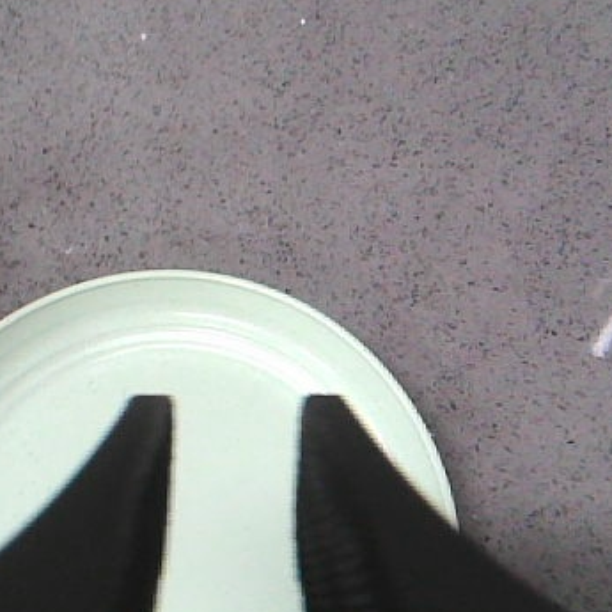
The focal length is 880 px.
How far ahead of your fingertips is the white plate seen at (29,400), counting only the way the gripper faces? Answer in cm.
18.5 centimetres
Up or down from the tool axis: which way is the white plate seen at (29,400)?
down
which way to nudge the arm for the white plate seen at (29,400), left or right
left
